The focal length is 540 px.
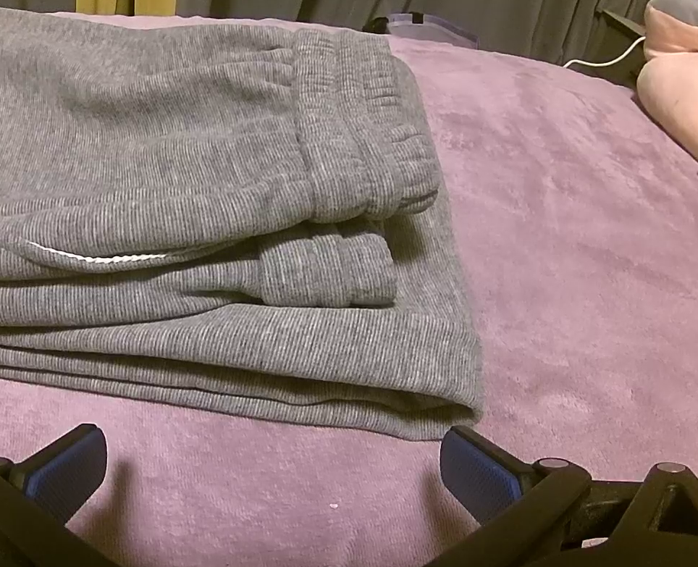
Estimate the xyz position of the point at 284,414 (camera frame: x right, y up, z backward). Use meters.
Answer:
(-0.022, -0.046, -0.186)

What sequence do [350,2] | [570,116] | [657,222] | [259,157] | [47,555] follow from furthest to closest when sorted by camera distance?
[350,2] → [570,116] → [657,222] → [259,157] → [47,555]

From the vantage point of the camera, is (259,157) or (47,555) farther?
(259,157)

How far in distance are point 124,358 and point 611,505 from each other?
155mm

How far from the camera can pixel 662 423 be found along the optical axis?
22.6 cm

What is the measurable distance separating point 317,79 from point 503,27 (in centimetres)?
121.3

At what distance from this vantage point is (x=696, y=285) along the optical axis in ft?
1.043

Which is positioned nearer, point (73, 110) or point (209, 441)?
point (209, 441)

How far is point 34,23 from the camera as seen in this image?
26.0 centimetres

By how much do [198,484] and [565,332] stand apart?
189 mm

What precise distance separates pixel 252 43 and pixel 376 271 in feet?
0.477

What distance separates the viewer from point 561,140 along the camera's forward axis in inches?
16.52

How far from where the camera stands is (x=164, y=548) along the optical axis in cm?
14.6

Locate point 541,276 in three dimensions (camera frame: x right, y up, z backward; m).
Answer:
(0.106, 0.004, -0.286)

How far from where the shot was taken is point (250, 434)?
7.24 inches

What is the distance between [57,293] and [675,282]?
0.348 meters

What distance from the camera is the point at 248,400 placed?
0.605 ft

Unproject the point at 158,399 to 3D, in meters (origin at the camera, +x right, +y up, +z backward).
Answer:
(-0.066, -0.041, -0.180)

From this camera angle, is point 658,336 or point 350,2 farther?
point 350,2

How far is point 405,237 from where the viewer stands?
8.31 inches

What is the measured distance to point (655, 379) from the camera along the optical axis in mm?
247

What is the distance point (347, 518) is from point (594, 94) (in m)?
0.539

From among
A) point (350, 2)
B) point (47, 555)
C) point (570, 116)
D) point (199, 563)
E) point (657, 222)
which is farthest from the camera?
point (350, 2)
